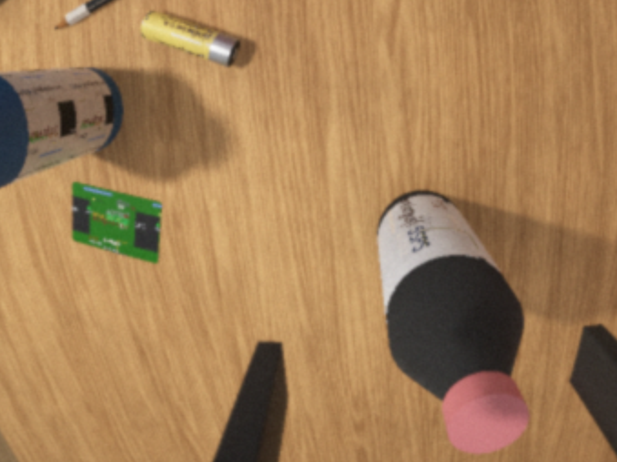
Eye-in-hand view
Operator: The bottle located at x=452, y=319 vs the battery located at x=190, y=39, which is nearer the lens? Answer in a sentence.
Robot: Of the bottle located at x=452, y=319 and the battery located at x=190, y=39, the one in front from the camera's view is the bottle.
Operator: Of the card located at x=115, y=222 and the spot at x=448, y=113, which sits deeper in the scene? Answer in a sentence.
Robot: Between the card located at x=115, y=222 and the spot at x=448, y=113, the more distant from the lens is the card located at x=115, y=222.
Operator: Using depth, how far is the bottle located at x=452, y=319 from the card located at x=115, y=222? Answer in a sentence.
Robot: The direct distance between the bottle located at x=452, y=319 and the card located at x=115, y=222 works out to 28.5 centimetres.
Operator: Of the two, the spot at x=293, y=171 and the spot at x=410, y=406, which is closest to the camera? Answer in a sentence.
Robot: Comparing the spot at x=293, y=171 and the spot at x=410, y=406, the smaller distance from the camera belongs to the spot at x=293, y=171.
Operator: Which one is closer to the lens, the spot at x=128, y=35 or the spot at x=71, y=131, in this image? Answer in a sentence.
Robot: Comparing the spot at x=128, y=35 and the spot at x=71, y=131, the smaller distance from the camera belongs to the spot at x=71, y=131.
